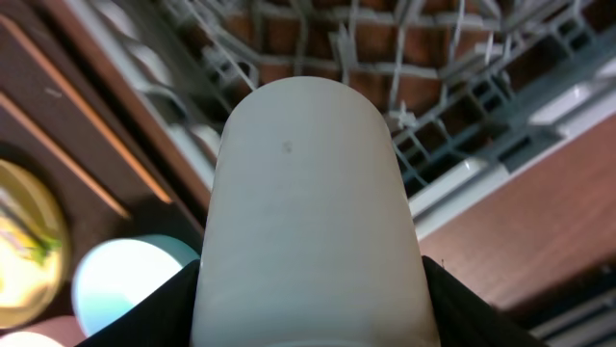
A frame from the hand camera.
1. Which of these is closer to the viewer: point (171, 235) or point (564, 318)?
Point (564, 318)
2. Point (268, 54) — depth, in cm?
25.7 centimeters
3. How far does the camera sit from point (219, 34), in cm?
25.6 centimeters
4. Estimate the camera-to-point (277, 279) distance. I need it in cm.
6.4 centimeters
